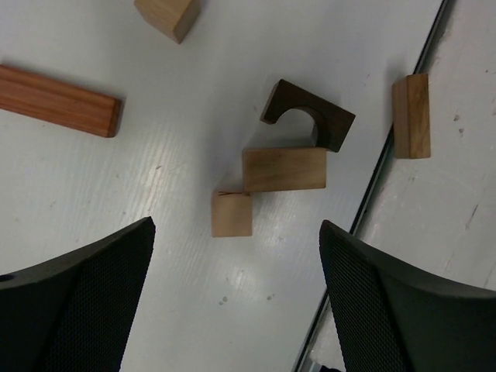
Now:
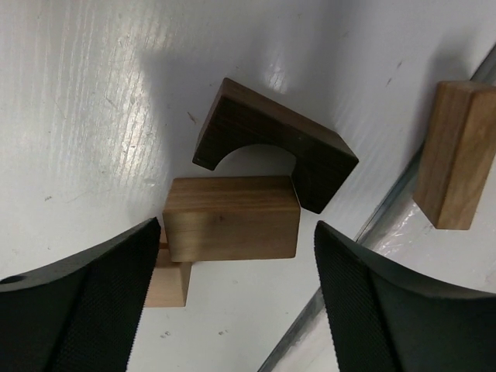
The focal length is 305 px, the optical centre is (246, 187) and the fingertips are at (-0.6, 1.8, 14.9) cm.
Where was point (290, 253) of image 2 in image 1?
[322, 184]
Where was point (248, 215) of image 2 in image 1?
[295, 153]
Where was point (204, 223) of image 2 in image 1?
[269, 159]
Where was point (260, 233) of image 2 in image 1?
[303, 167]
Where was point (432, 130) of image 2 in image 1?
[394, 108]
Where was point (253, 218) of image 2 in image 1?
[298, 155]
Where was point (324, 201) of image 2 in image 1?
[339, 142]
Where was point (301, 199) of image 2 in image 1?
[325, 144]
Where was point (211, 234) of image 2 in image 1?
[273, 168]
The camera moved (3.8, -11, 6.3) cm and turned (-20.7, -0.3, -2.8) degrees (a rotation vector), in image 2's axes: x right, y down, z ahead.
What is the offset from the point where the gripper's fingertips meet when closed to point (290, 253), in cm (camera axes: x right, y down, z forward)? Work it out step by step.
In image 1: (322, 184)
Lens distortion: small
Without the rotation = (322, 184) rotated by (20.7, 0.3, 2.8) degrees = (332, 72)
Shift in y = 72 - 253 = -181 px
Pixels from centre = 72 - 187 = -115 px
Depth = (focal length * move down - pixels from centre * move ahead) / shift = (305 * (-11) - (-115) * 6.3) / (-181) = (-3355 - (-724.5)) / (-181) = -2630.5 / (-181) = 14.5 cm
Right of the camera = (x - centre x) * depth / focal length = (290 - 246) * 14.5 / 305 = 2.1 cm
Down from the camera = (y - centre y) * depth / focal length = (253 - 187) * 14.5 / 305 = 3.1 cm
From the fingertips = (right, down, depth) - fingertips = (2.1, 3.1, 14.5) - (-0.6, 1.8, 14.9) = (2.7, 1.3, -0.4) cm
Between the fingers? maybe
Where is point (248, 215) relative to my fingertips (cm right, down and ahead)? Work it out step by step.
In image 1: (295, 153)
Lens distortion: small
Without the rotation = (295, 153) rotated by (20.7, 0.3, 2.8) degrees = (307, 34)
Shift in y = 34 - 215 = -181 px
Pixels from centre = 34 - 187 = -153 px
Depth = (focal length * move down - pixels from centre * move ahead) / shift = (305 * (-11) - (-153) * 6.3) / (-181) = (-3355 - (-963.9)) / (-181) = -2391.1 / (-181) = 13.2 cm
Right of the camera = (x - centre x) * depth / focal length = (248 - 246) * 13.2 / 305 = 0.1 cm
Down from the camera = (y - centre y) * depth / focal length = (215 - 187) * 13.2 / 305 = 1.2 cm
From the fingertips = (right, down, depth) - fingertips = (0.1, 1.2, 13.2) - (-0.6, 1.8, 14.9) = (0.7, -0.6, -1.7) cm
Between the fingers? maybe
